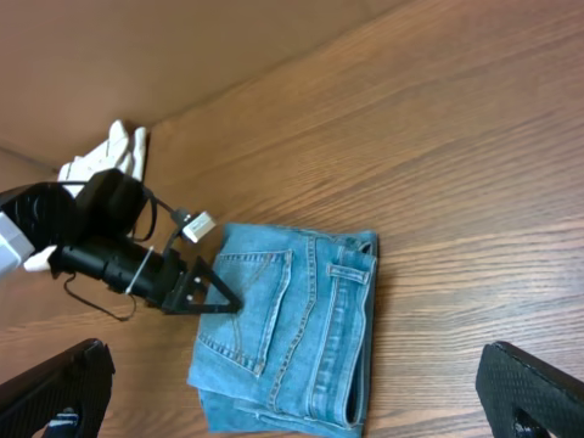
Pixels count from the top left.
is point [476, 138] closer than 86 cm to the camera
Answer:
yes
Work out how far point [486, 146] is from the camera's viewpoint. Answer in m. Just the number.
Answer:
0.44
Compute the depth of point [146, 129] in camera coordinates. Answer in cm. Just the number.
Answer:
84
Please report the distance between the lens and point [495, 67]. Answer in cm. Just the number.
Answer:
46
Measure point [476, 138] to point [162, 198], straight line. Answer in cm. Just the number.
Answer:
53
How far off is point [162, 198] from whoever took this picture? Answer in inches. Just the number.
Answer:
28
